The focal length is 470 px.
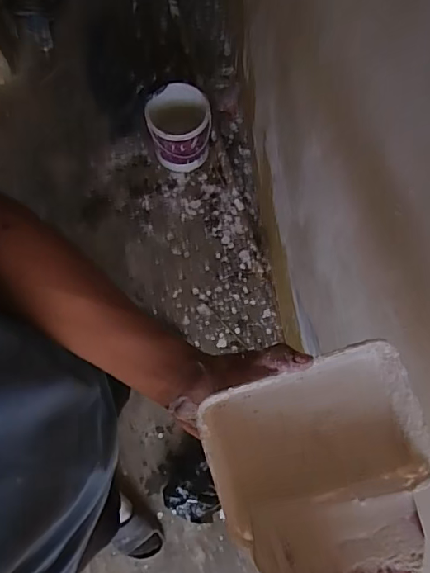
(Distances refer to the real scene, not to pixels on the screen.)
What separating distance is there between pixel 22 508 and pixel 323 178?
672mm

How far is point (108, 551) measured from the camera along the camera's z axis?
1.18 meters

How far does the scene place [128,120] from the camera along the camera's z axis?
1.42 m

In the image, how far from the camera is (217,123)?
1514 millimetres

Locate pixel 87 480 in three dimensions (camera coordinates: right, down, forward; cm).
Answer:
(-11.9, 18.3, 42.8)

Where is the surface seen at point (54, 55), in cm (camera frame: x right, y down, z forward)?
(-51.5, -73.4, 155.9)

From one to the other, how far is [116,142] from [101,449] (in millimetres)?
1167

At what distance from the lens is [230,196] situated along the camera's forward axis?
143.8 cm

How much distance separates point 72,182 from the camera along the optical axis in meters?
1.45

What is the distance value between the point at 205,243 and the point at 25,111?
670 mm

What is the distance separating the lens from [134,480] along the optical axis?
1202 millimetres

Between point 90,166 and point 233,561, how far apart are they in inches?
46.96

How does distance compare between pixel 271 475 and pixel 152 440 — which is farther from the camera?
pixel 152 440

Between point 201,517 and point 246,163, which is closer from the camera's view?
point 201,517

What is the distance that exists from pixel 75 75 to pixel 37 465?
1362 mm

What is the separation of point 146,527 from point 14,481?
36.38 inches

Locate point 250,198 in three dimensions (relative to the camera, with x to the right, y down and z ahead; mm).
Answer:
(109, -262, 1439)

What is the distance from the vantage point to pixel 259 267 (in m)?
1.35

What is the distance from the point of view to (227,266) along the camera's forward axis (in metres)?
1.37

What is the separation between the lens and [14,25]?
1491mm

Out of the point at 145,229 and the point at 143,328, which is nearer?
the point at 143,328

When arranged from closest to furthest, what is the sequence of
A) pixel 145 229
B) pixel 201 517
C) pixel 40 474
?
pixel 40 474 → pixel 201 517 → pixel 145 229

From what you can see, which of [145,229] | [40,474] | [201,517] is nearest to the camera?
[40,474]
